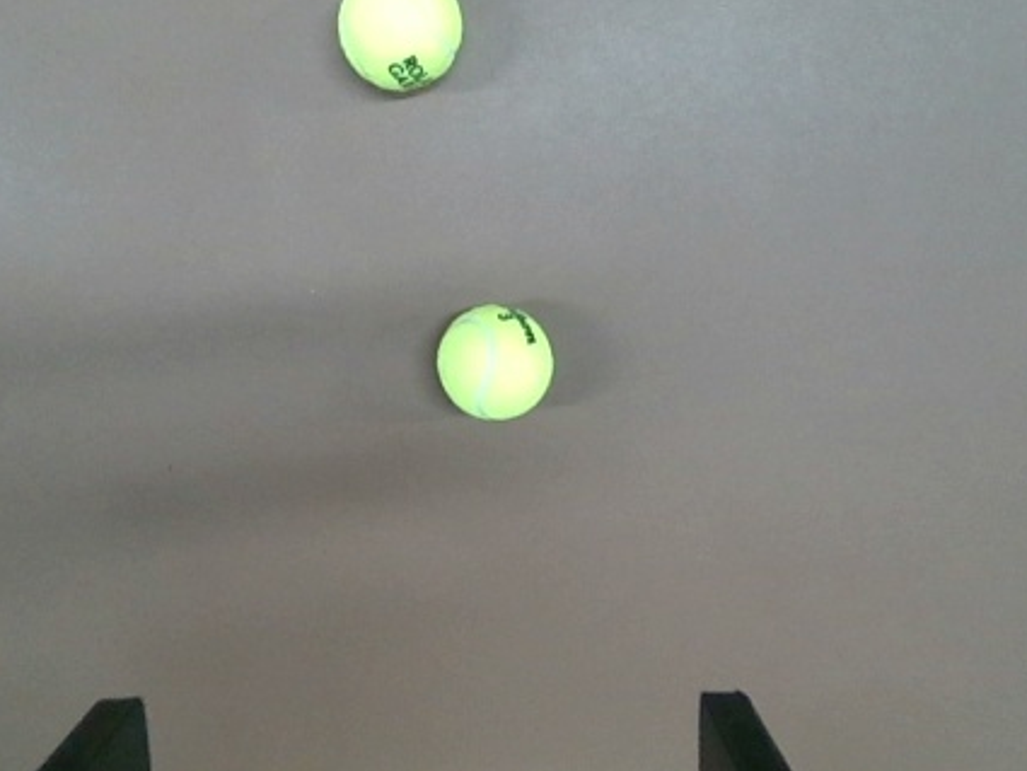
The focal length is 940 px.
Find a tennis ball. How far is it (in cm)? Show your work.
Location: (397, 22)
Edge pixels: (339, 26), (460, 26)
Span in the image = 460 - 339 = 121 px
Real span ≈ 6.4 cm
Distance from the camera = focal length · real span / span in the image = 940 · 6.4 / 121 = 49.7 cm
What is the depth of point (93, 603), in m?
0.627
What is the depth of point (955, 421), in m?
0.584
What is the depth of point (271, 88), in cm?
55.2
